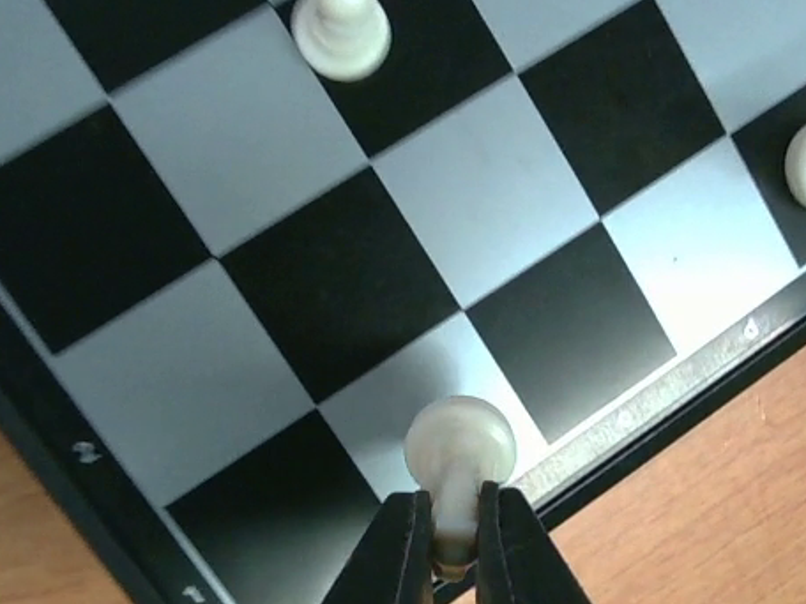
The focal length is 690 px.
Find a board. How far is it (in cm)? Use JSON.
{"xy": [204, 262], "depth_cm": 11.9}
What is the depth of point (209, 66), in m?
0.12
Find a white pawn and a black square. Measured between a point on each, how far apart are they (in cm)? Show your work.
White pawn: at (342, 30), depth ≈ 10.9 cm
Black square: at (78, 226), depth ≈ 11.5 cm
Difference across the image ≈ 5.4 cm
Depth difference = 11.5 − 10.9 = 0.6 cm
Total distance = √(difference across the image² + depth difference²) = √(5.4² + 0.6²) = 5.4 cm
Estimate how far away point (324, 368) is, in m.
0.12
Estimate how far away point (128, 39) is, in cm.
11.5
